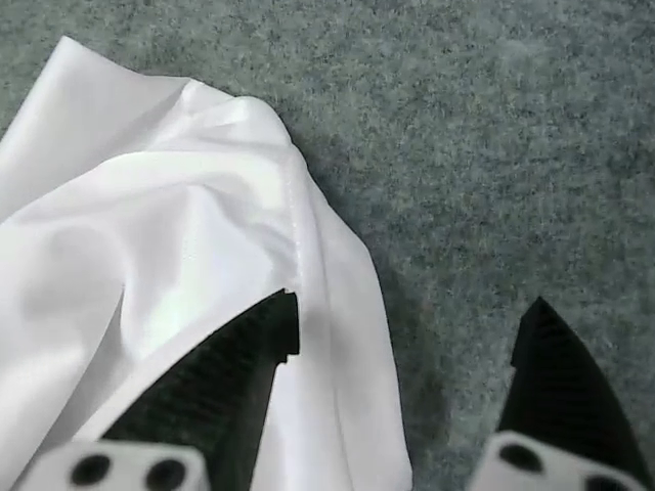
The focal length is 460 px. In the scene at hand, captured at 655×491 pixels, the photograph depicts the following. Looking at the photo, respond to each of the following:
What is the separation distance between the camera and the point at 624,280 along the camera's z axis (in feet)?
0.512

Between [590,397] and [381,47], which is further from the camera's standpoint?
[381,47]

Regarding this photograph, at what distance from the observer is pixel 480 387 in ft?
0.532

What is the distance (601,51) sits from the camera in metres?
0.159

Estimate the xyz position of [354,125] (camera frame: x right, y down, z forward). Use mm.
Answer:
(12, -42, 171)

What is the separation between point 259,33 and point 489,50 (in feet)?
0.277

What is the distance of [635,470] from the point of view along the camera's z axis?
0.074 meters

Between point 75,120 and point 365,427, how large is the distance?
151 millimetres

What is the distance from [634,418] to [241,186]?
6.07 inches

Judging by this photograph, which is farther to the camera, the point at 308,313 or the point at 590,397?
the point at 308,313

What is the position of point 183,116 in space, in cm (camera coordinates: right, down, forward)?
(-5.1, -4.6, 17.4)

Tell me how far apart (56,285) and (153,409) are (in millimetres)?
105

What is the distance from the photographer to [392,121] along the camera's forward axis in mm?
169

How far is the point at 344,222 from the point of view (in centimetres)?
17.0

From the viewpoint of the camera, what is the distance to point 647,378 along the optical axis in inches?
6.07

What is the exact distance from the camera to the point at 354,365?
0.500 feet

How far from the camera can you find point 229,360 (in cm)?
10.4

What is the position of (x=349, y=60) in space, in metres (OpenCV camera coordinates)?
(0.010, -0.066, 0.172)

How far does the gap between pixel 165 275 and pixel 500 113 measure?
0.133 meters

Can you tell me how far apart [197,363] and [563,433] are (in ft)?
0.237
